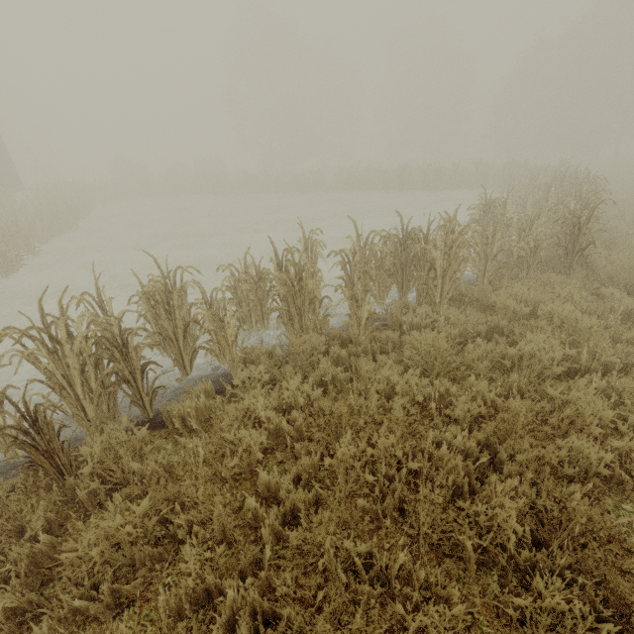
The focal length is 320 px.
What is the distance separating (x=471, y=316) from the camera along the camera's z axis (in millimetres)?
5379

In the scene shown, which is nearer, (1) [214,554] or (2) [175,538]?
(1) [214,554]

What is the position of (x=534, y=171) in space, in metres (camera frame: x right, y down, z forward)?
(11.97, -7.99, 17.45)

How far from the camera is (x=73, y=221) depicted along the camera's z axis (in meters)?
18.7

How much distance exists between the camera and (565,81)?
31.9m

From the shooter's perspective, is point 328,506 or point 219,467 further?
point 219,467

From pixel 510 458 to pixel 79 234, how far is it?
72.3 ft

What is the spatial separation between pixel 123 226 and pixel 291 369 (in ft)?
64.5

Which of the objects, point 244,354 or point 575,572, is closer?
point 575,572

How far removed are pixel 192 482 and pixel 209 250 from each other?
1199 centimetres

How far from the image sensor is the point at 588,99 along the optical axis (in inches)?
1153

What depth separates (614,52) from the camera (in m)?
26.0

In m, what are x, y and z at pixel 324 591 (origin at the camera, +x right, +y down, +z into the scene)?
(0.06, 2.23, 2.57)

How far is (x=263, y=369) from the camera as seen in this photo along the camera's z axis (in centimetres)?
454

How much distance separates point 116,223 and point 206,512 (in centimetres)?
2229

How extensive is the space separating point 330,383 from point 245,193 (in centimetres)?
2817

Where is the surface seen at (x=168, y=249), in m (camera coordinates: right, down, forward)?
(-6.74, -3.09, 14.42)

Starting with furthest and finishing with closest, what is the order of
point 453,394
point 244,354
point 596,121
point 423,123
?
1. point 423,123
2. point 596,121
3. point 244,354
4. point 453,394

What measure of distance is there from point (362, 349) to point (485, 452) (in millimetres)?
2383

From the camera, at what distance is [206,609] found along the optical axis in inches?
99.0

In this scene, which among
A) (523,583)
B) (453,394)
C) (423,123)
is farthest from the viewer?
(423,123)

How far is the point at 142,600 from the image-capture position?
259 centimetres
